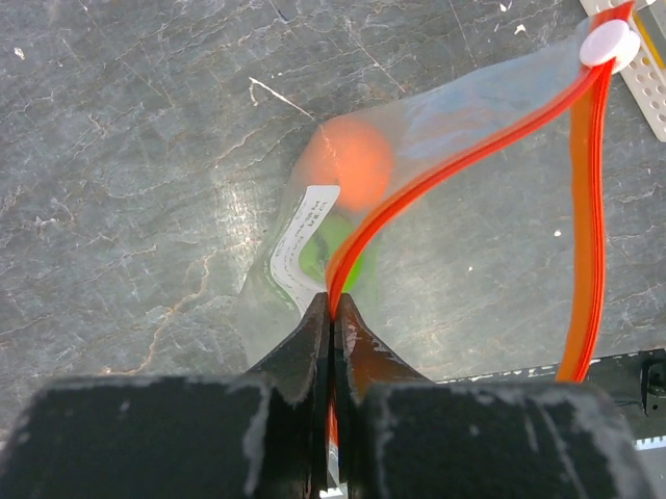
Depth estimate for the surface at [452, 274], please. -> Approx. 421 mm.
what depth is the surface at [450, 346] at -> Approx. 438 mm.
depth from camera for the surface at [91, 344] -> Approx. 413 mm.
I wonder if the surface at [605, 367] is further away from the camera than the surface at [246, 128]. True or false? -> True.
